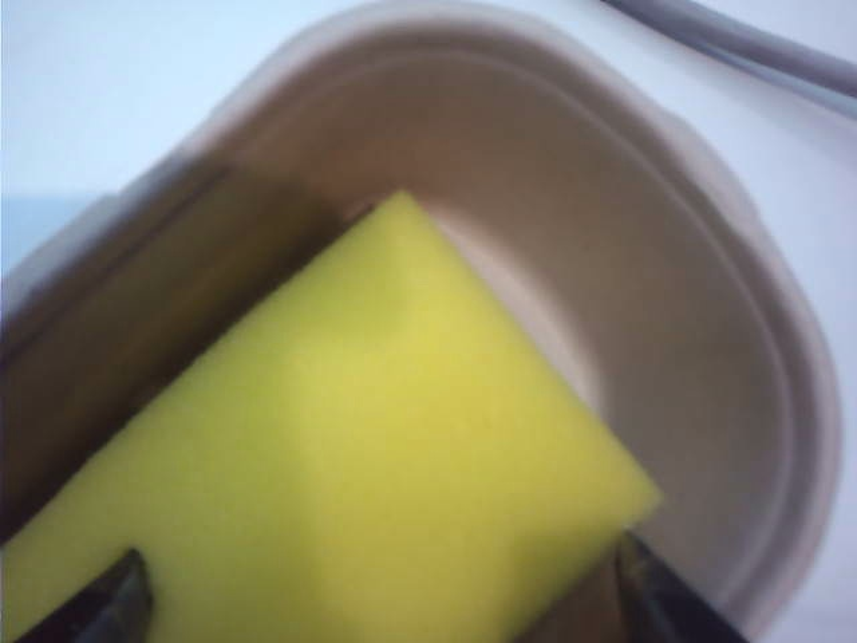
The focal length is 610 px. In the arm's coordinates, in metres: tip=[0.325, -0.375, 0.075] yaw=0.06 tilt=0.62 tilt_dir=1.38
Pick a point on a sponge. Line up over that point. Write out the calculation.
Sponge: at (347, 468)
Going straight down, the gripper lands at: (378, 559)
Gap right in the image: about -0.006 m
Gap up in the image: about 0.014 m
Image right, in the arm's axes = (cos(yaw), sin(yaw)) = (cos(0.06), sin(0.06)) = (0.998, 0.060)
Image up, in the arm's axes = (-sin(yaw), cos(yaw)) = (-0.060, 0.998)
Move = gap right * image right + gap up * image up = -0.006 * (0.998, 0.060) + 0.014 * (-0.060, 0.998) = (-0.007, 0.014) m
New position = tip + move = (0.325, -0.375) + (-0.007, 0.014) = (0.318, -0.361) m
Distance to move = sqrt((-0.007)^2 + 0.014^2) = 0.016 m
Already lined up (within 0.02 m)? 0.016 < 0.02, so yes
